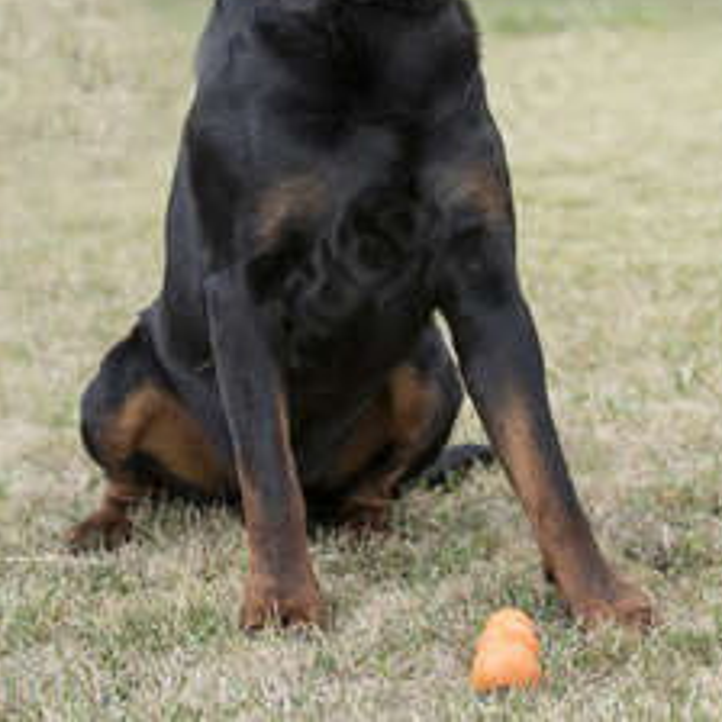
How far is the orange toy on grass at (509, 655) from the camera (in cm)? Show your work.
Opposite edges: (505, 608), (505, 688)
Physical size ≈ 12.1 cm
Apparent size = 688 - 608 = 80 px
Focal length ≈ 1660 px
Depth = focal length * physical size / apparent size = 1660 * 12.1 / 80 = 251.1 cm
